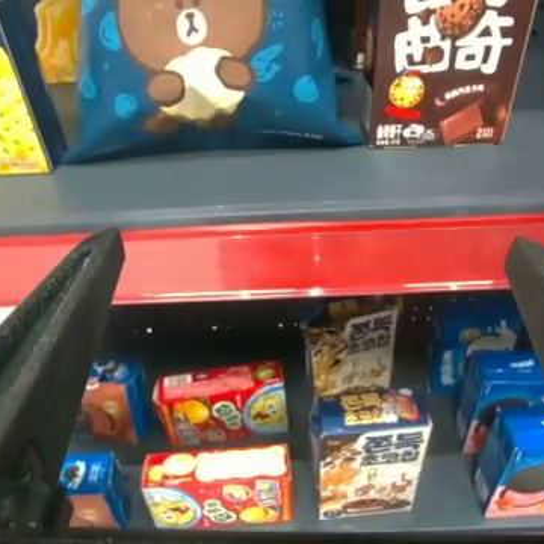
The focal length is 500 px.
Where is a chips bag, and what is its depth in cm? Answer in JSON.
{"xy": [209, 73], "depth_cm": 28.9}
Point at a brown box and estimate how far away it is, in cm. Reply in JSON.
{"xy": [448, 44], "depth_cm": 29.9}
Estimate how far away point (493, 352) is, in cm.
57.2
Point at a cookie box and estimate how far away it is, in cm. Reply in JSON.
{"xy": [216, 488], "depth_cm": 50.9}
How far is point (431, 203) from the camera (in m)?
0.282
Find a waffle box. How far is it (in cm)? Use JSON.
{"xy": [370, 423], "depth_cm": 46.8}
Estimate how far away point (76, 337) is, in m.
0.096
